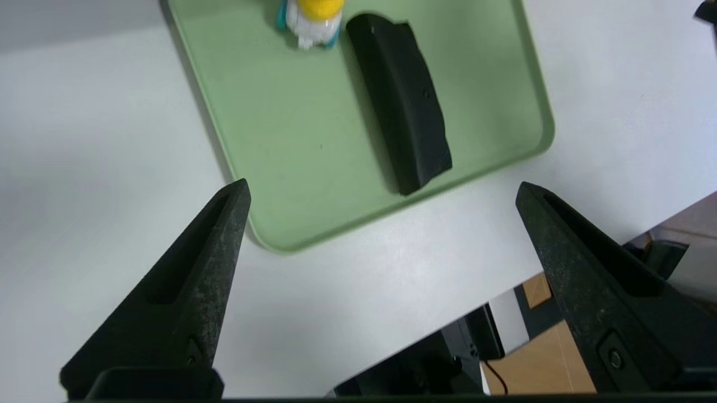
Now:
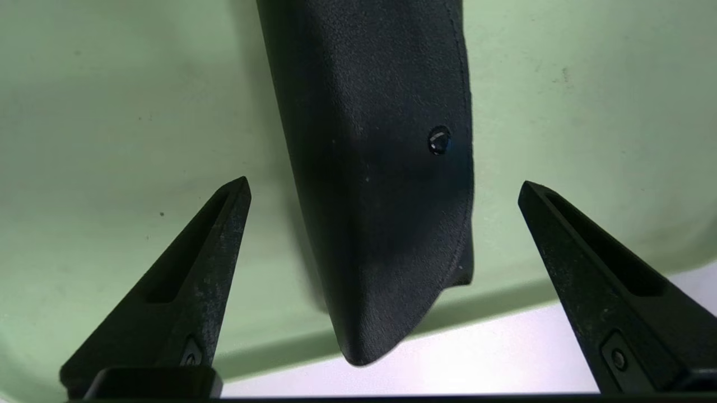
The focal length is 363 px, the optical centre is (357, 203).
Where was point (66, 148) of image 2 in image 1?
[286, 119]
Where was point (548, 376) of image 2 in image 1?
[506, 231]
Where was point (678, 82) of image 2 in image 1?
[502, 79]
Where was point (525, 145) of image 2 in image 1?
[455, 107]
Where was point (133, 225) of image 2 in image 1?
[310, 151]
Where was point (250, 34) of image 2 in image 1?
[350, 73]
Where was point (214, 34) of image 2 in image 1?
[338, 73]
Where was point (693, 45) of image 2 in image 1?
[501, 66]
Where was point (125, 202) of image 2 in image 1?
[307, 141]
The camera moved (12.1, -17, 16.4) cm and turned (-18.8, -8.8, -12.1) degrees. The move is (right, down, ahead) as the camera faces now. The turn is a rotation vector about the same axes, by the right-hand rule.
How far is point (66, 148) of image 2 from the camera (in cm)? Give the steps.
Match in image 1: (286, 119)
Lens distortion: small
Corrected for the turn = (286, 119) rotated by (18.8, 8.8, 12.1) degrees = (372, -29)
Parallax in x = 372 - 66 = 306 px
Pixels from centre = 372 - 357 = 15 px
Depth = (focal length × move right - pixels from centre × move ahead) / parallax = (363 × 12.1 - 15 × 16.4) / 306 = (4392.3 - 246) / 306 = 4146.3 / 306 = 13.6 cm
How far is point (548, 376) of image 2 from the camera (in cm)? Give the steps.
Match in image 1: (506, 231)
Lens distortion: small
Corrected for the turn = (506, 231) rotated by (18.8, 8.8, 12.1) degrees = (582, 149)
Parallax in y = 149 - 376 = -227 px
Pixels from centre = 149 - 203 = -54 px
Depth = (focal length × move down - pixels from centre × move ahead) / parallax = (363 × (-17) - (-54) × 16.4) / (-227) = (-6171 - (-885.6)) / (-227) = -5285.4 / (-227) = 23.3 cm
